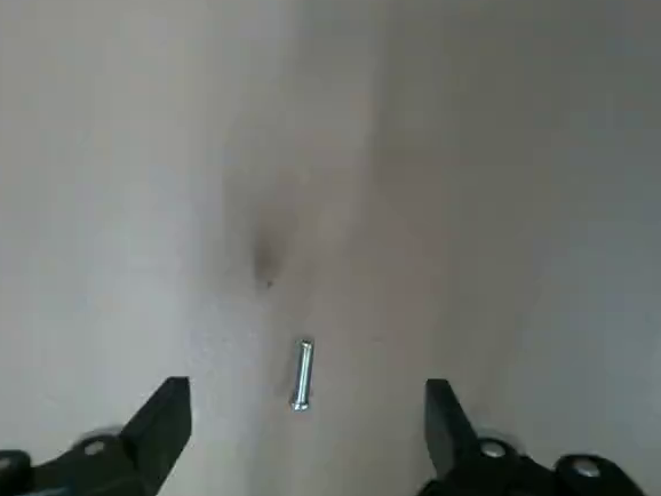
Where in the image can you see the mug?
This image doesn't seem to have a mug in it.
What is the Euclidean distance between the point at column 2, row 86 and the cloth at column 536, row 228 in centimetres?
I can't tell, because I don't see any cloth.
